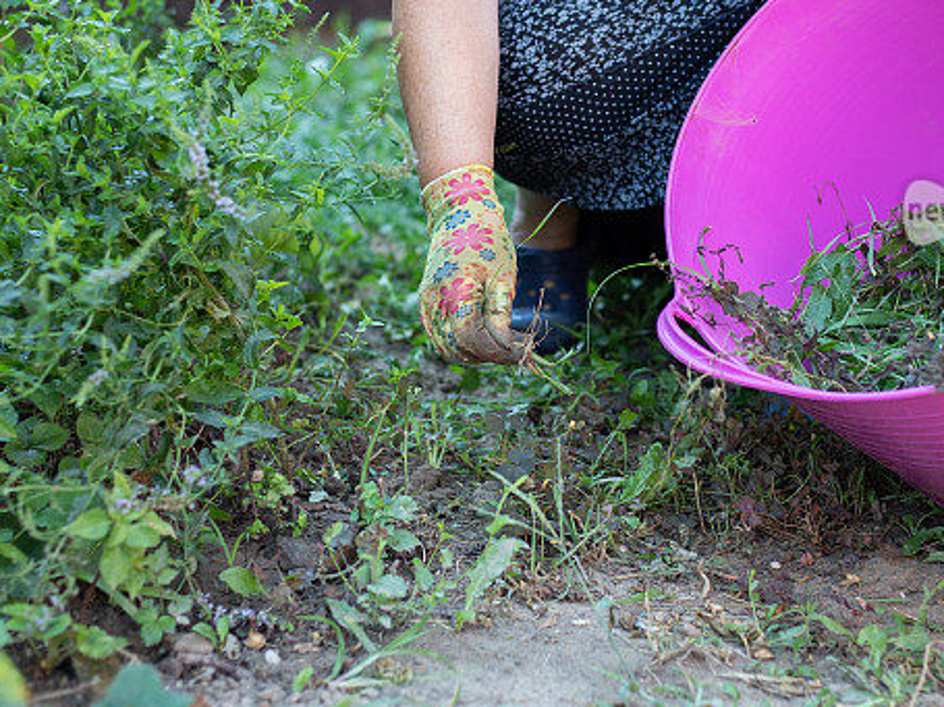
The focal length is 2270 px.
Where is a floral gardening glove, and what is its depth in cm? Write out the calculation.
Position in the image: (469, 270)
Edges: (461, 166), (478, 361)
Size in the image = √((478 - 461)² + (361 - 166)²) = 196 px
Actual size ≈ 14.3 cm
Distance = focal length × actual size / size in the image = 2270 × 14.3 / 196 = 165.6 cm
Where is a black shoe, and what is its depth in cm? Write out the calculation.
Position in the image: (550, 295)
Edges: (542, 353), (563, 247)
Size in the image = √((563 - 542)² + (353 - 247)²) = 108 px
Actual size ≈ 9.7 cm
Distance = focal length × actual size / size in the image = 2270 × 9.7 / 108 = 203.9 cm
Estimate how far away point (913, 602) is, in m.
1.545
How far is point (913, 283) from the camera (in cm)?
168.8
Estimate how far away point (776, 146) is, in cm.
178.0
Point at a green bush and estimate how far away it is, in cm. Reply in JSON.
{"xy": [108, 251], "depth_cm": 148.1}
